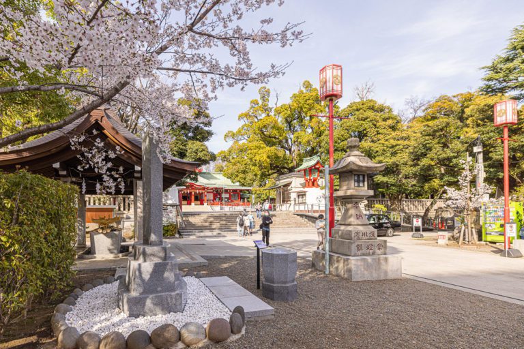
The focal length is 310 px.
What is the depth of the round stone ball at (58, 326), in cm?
407.4
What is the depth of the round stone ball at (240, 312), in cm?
448.8
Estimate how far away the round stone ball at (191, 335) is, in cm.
383.4
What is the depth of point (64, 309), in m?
4.492
